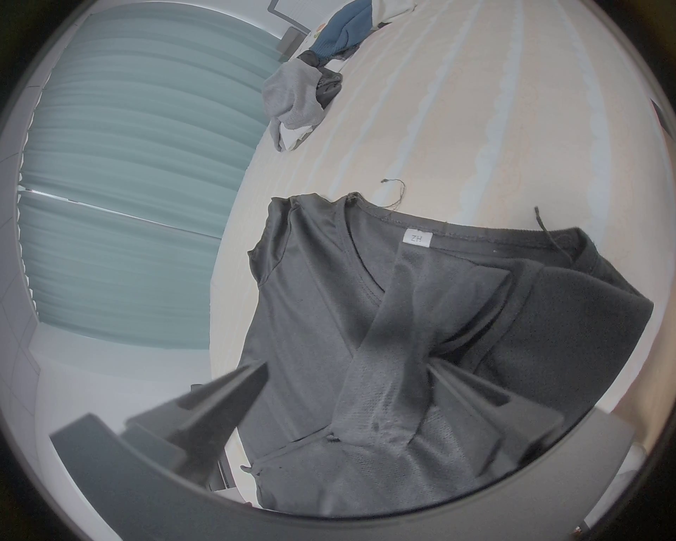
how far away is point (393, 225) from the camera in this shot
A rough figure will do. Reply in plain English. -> Point (393, 225) lies at roughly 14cm from the camera.
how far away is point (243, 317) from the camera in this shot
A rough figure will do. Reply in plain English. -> Point (243, 317) lies at roughly 40cm from the camera.
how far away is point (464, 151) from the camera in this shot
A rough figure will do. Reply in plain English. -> Point (464, 151) lies at roughly 10cm from the camera.
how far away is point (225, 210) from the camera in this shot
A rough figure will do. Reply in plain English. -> Point (225, 210) lies at roughly 130cm from the camera.
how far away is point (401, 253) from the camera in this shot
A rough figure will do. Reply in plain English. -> Point (401, 253) lies at roughly 12cm from the camera.
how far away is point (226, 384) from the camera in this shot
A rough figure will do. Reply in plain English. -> Point (226, 384) lies at roughly 6cm from the camera.
